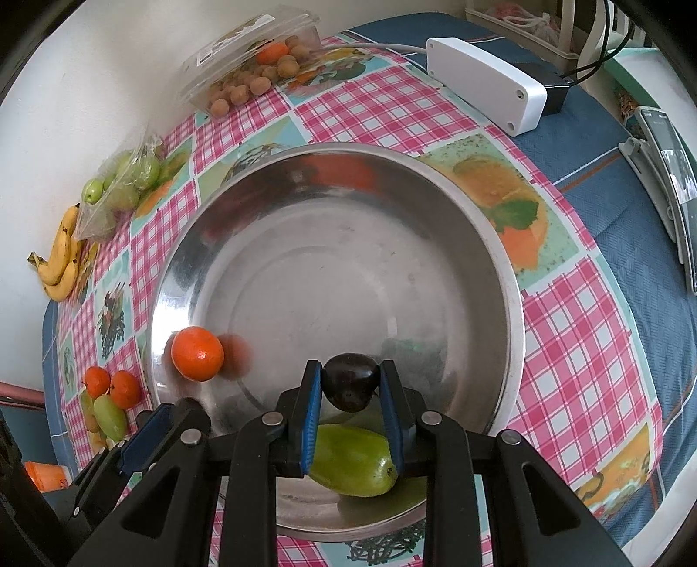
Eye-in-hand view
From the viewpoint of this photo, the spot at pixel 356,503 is 11 centimeters away.
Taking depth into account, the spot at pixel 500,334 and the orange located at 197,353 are 16 centimeters apart.
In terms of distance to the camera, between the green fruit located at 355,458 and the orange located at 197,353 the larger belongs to the orange.
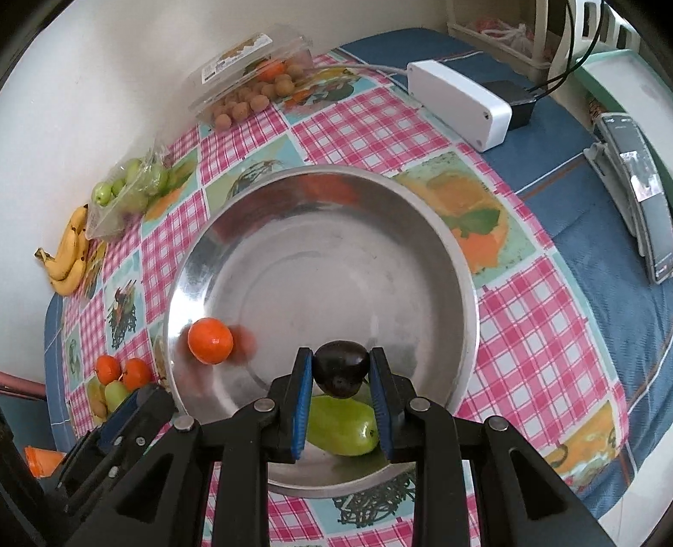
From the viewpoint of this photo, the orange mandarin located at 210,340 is 17 centimeters away.
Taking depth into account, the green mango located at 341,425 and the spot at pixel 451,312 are 9 centimeters apart.
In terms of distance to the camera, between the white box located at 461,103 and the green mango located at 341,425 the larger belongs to the white box.
